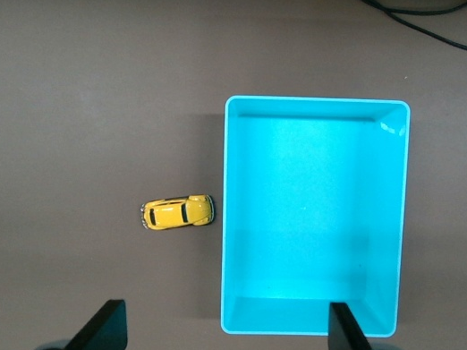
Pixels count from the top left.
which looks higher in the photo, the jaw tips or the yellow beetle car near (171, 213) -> the yellow beetle car near (171, 213)
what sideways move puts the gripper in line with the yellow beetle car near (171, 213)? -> 110 millimetres left
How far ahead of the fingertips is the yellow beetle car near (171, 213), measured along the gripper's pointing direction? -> 358 millimetres
